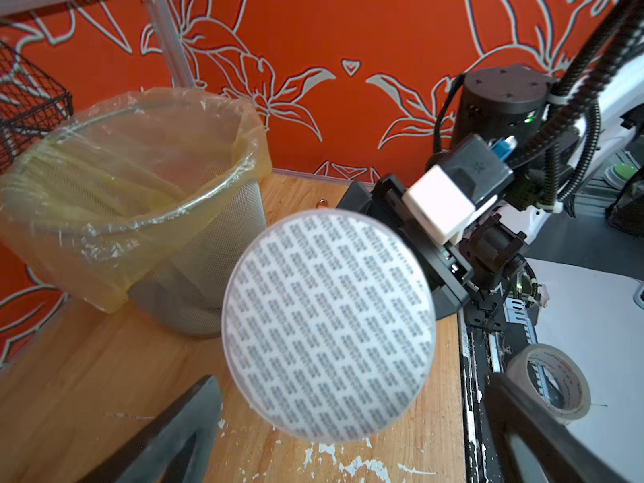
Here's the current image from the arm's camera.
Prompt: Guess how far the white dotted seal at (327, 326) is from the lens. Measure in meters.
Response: About 0.117 m from the camera.

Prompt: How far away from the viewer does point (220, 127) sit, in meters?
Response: Maybe 0.407 m.

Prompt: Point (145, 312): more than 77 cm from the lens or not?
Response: Nope.

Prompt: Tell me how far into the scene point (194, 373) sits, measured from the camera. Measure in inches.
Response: Depth: 18.2 in.

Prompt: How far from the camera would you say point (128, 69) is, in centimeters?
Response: 62.0 cm or so.

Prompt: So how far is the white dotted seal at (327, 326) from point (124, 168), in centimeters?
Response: That's roughly 45.7 cm.

